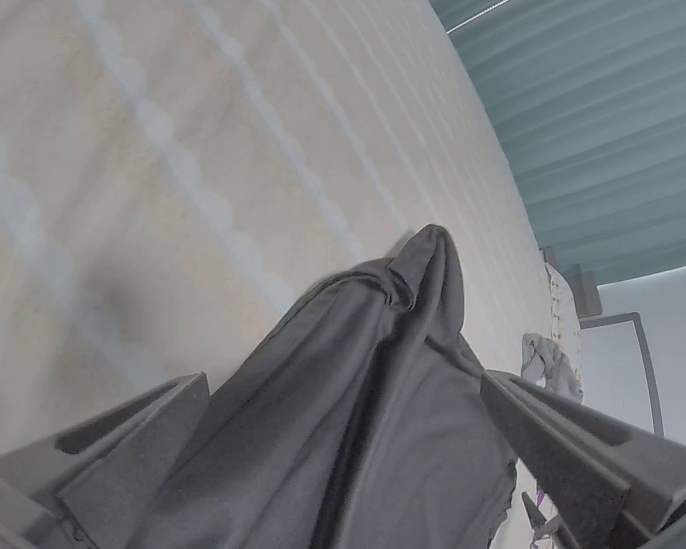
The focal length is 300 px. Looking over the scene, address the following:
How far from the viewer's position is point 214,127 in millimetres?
148

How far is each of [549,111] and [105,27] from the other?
5.280 feet

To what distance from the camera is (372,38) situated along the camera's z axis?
1.074ft

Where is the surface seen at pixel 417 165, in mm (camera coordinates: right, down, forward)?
(92, -132, 341)

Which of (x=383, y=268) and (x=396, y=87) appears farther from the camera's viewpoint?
(x=396, y=87)

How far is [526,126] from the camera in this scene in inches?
46.64

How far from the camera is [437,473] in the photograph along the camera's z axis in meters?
0.266

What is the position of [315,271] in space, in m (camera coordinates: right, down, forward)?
(-0.018, -0.002, 0.192)

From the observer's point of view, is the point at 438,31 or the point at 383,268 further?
the point at 438,31

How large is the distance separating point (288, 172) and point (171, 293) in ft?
0.350

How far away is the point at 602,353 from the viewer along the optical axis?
1.213m

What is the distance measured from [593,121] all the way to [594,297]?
1.017m

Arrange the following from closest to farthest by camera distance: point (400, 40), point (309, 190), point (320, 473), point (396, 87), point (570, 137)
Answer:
point (320, 473) → point (309, 190) → point (396, 87) → point (400, 40) → point (570, 137)

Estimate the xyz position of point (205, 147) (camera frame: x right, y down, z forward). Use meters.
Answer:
(-0.076, -0.067, 0.143)

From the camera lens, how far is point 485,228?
1.726ft

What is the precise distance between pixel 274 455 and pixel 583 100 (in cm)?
165.6

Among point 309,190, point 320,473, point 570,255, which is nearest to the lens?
point 320,473

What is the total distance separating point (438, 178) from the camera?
385mm

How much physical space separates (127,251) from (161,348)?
44 mm

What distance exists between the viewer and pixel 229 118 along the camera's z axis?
0.511 ft

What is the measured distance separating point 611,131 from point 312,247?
164.3cm

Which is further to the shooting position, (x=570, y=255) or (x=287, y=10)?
(x=570, y=255)

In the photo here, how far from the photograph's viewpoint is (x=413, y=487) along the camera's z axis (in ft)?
0.766
